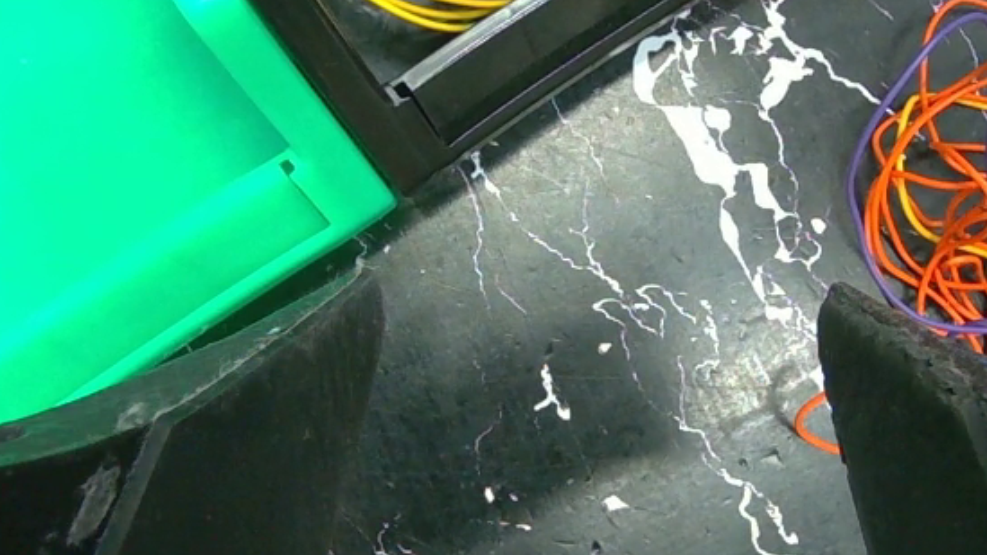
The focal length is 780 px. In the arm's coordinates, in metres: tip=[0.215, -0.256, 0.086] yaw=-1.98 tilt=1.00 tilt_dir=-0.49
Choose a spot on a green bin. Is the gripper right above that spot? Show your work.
Green bin: at (114, 169)
Spot straight below the gripper: (563, 296)
Error right in the image ≈ -0.120 m
Error up in the image ≈ 0.032 m
Image right, in the arm's axes = (cos(yaw), sin(yaw)) = (cos(-1.98), sin(-1.98)) = (-0.398, -0.917)
Image up, in the arm's axes = (-sin(yaw), cos(yaw)) = (0.917, -0.398)
Move = error right × image right + error up × image up = -0.120 × (-0.398, -0.917) + 0.032 × (0.917, -0.398) = (0.077, 0.097) m
Goal = tip + move = (0.215, -0.256) + (0.077, 0.097) = (0.292, -0.159) m
Distance to move = √(0.077² + 0.097²) = 0.124 m
Lined up (within 0.02 m)? 0.124 ≥ 0.02, so no
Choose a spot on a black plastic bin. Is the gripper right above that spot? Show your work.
Black plastic bin: at (426, 92)
Spot straight below the gripper: (563, 296)
Error right in the image ≈ -0.035 m
Error up in the image ≈ 0.045 m
Image right, in the arm's axes = (cos(yaw), sin(yaw)) = (cos(-1.98), sin(-1.98)) = (-0.398, -0.917)
Image up, in the arm's axes = (-sin(yaw), cos(yaw)) = (0.917, -0.398)
Move = error right × image right + error up × image up = -0.035 × (-0.398, -0.917) + 0.045 × (0.917, -0.398) = (0.055, 0.014) m
Goal = tip + move = (0.215, -0.256) + (0.055, 0.014) = (0.270, -0.242) m
Distance to move = √(0.055² + 0.014²) = 0.057 m
Lined up (within 0.02 m)? 0.057 ≥ 0.02, so no
